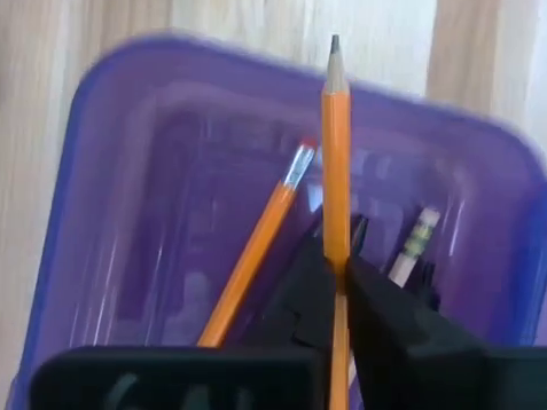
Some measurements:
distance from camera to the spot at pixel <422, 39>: 5.5 in
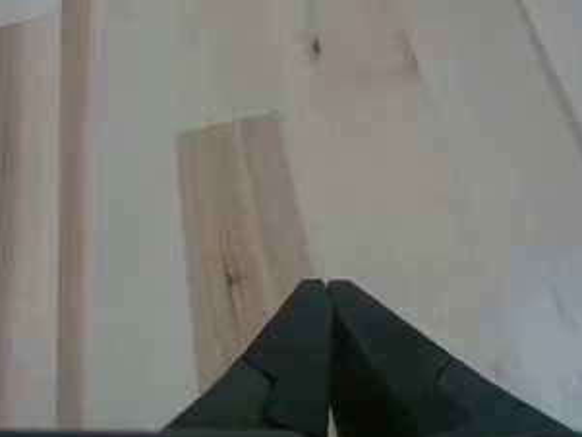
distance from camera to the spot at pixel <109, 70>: 9.5 in
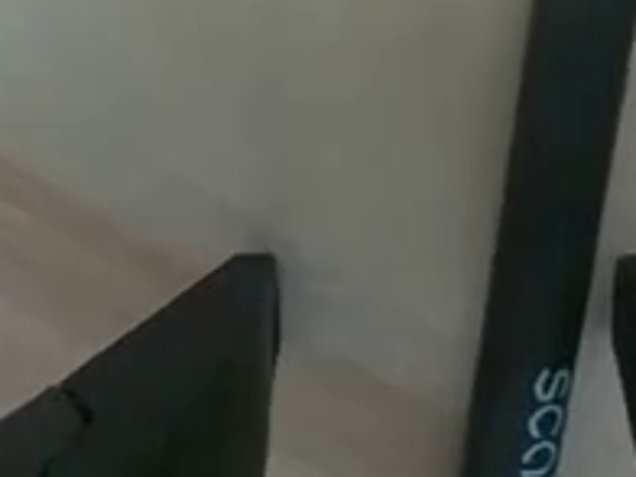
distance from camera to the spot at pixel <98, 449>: 2.7 in
